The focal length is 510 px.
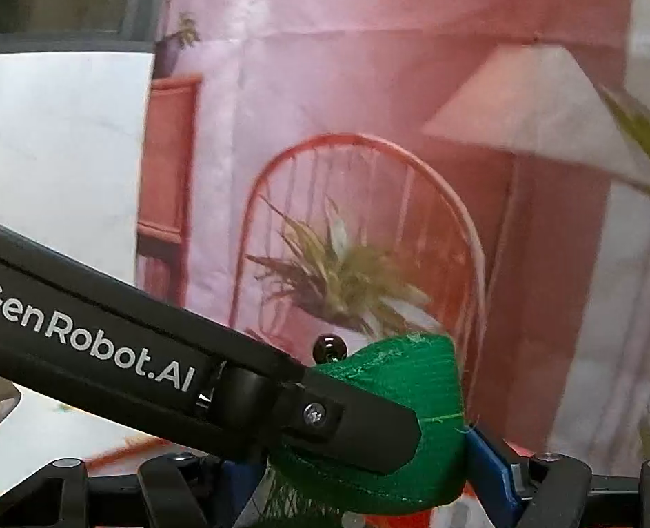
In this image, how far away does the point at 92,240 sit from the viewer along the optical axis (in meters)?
1.19

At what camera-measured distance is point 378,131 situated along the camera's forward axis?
0.64 meters

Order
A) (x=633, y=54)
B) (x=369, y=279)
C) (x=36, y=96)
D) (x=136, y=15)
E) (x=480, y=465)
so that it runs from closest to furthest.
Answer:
1. (x=480, y=465)
2. (x=633, y=54)
3. (x=369, y=279)
4. (x=36, y=96)
5. (x=136, y=15)

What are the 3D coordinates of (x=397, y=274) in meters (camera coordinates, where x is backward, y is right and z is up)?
(-0.647, 0.091, -0.013)

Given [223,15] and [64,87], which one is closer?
[223,15]

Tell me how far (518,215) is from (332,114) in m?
0.29

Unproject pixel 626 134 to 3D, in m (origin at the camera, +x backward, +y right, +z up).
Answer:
(-0.449, 0.302, 0.139)

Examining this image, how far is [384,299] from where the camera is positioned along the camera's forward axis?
2.170 ft

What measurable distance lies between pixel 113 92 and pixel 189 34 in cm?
36.3

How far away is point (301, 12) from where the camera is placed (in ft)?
2.33

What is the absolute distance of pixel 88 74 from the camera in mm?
1112

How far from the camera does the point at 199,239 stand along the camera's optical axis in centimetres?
90.4

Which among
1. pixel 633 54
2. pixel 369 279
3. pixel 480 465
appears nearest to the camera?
pixel 480 465

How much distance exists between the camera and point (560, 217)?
0.51 metres

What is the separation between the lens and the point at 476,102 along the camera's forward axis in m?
0.56

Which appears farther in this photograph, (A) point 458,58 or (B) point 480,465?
(A) point 458,58

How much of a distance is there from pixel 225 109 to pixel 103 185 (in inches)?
20.29

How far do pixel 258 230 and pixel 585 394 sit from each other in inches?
20.86

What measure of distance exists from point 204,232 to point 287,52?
34.4 cm

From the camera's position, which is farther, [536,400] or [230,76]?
[230,76]

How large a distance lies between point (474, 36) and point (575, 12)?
0.12m

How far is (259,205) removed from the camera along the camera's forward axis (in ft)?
2.61

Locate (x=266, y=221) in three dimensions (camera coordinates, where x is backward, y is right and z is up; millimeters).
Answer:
(-789, -90, 65)
